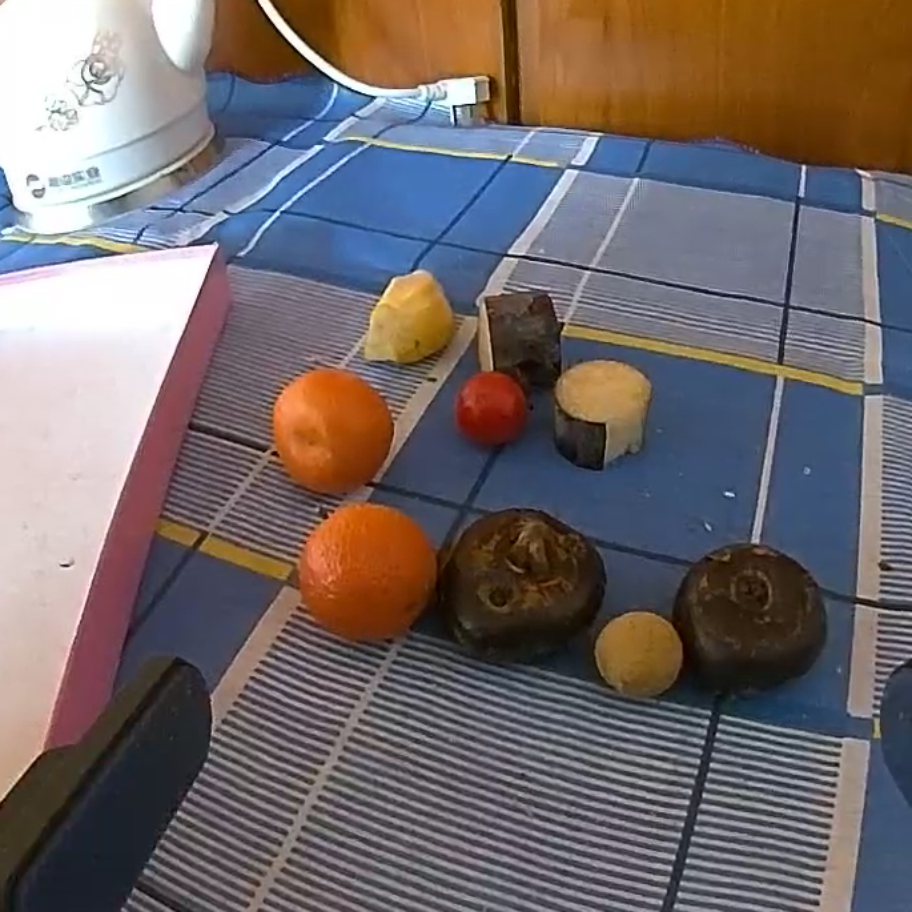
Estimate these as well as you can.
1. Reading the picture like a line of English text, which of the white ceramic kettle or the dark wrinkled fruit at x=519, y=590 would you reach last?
the dark wrinkled fruit
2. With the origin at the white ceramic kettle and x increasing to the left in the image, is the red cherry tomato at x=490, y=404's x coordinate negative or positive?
negative
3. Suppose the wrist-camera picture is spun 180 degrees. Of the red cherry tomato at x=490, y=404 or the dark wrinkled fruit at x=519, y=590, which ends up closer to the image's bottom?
the red cherry tomato
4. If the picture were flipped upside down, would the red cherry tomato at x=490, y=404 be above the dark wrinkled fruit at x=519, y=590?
no
